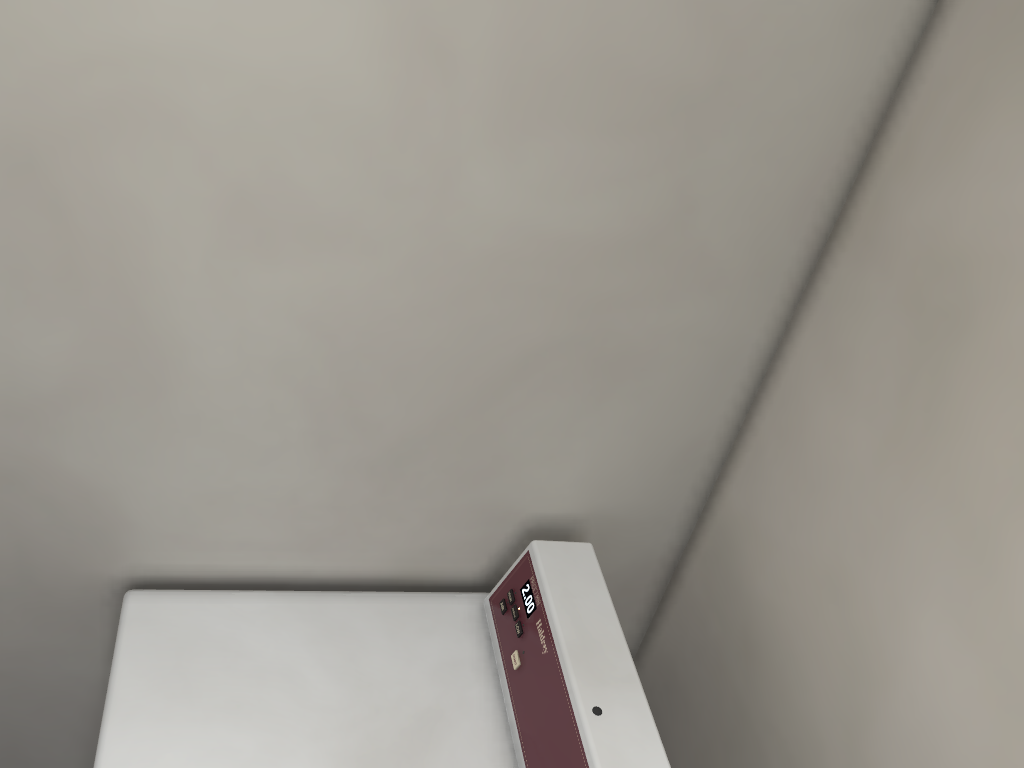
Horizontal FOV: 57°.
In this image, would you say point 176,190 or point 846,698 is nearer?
point 176,190

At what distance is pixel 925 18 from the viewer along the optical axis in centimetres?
111.2

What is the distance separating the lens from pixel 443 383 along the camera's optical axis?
1298 millimetres

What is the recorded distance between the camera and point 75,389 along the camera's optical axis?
1192mm

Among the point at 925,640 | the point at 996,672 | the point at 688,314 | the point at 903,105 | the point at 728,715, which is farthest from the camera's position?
the point at 728,715

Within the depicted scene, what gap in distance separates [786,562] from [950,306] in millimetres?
443

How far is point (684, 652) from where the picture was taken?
5.183ft

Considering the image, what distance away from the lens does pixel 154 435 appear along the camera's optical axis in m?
1.257

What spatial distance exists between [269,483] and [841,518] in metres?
0.785

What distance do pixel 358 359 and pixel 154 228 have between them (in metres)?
0.303

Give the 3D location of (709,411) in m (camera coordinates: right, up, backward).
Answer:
(0.300, -0.042, -1.425)

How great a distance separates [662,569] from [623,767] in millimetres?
507

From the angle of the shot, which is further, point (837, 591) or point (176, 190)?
point (837, 591)

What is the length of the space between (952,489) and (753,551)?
415 mm

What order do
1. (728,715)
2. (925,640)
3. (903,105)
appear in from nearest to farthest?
(925,640) → (903,105) → (728,715)

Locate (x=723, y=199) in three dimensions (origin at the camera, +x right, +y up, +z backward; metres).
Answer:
(0.273, 0.238, -1.208)

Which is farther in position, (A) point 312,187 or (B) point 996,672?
(A) point 312,187

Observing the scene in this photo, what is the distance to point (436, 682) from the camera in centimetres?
137.9

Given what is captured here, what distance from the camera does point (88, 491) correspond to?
4.239ft

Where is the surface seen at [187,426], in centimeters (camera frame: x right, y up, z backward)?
(-43.6, -5.7, -125.9)

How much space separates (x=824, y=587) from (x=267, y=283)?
2.673 feet

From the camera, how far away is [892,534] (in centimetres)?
111.1

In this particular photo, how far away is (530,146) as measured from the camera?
1.113 meters
